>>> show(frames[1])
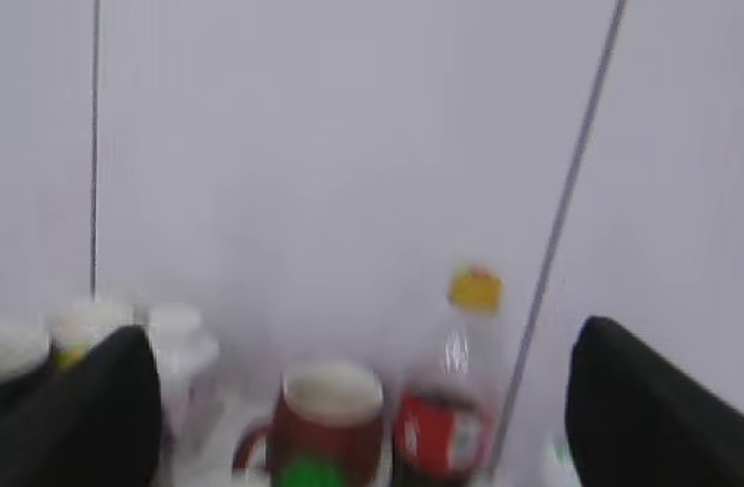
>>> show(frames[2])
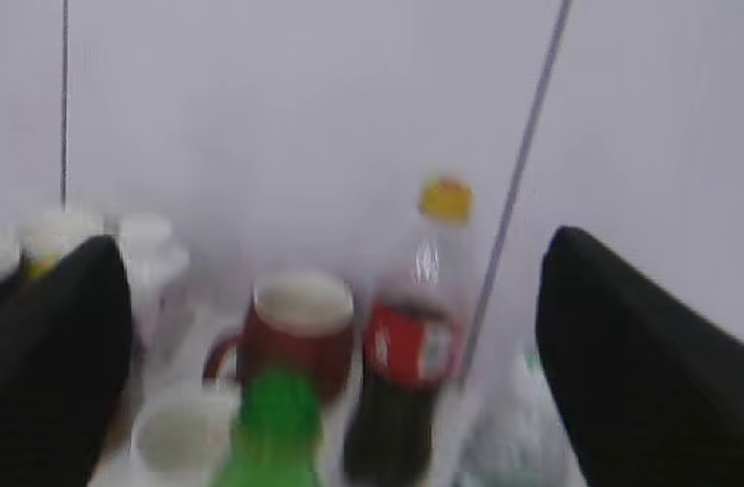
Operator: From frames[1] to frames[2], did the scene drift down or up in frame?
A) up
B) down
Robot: A
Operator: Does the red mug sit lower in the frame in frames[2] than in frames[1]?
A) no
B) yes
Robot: A
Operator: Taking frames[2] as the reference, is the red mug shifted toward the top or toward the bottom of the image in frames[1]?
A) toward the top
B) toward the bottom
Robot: B
